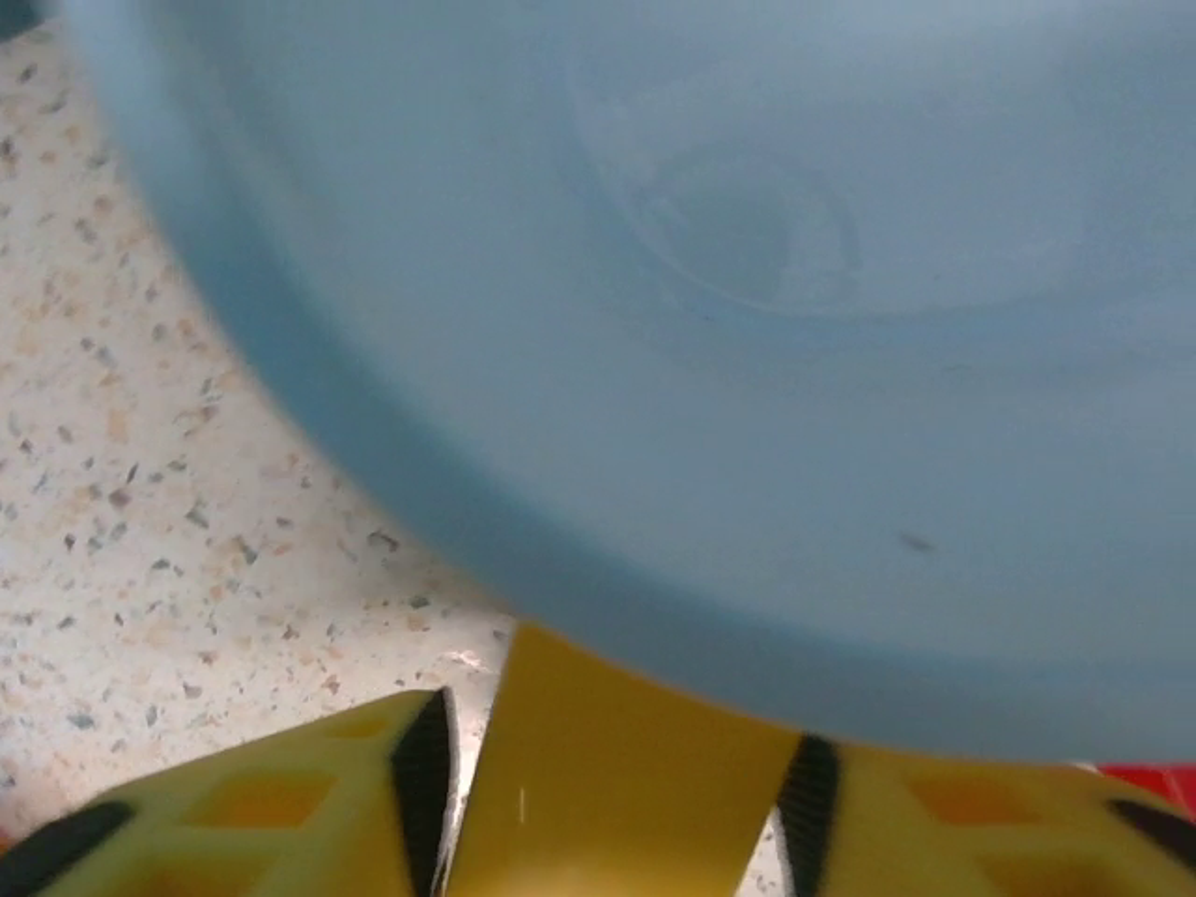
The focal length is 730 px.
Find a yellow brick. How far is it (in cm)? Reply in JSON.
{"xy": [626, 748], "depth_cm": 7.8}
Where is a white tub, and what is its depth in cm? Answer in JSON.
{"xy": [750, 283], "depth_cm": 9.5}
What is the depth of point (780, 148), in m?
0.091
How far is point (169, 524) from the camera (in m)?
0.111
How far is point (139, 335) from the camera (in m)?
0.104
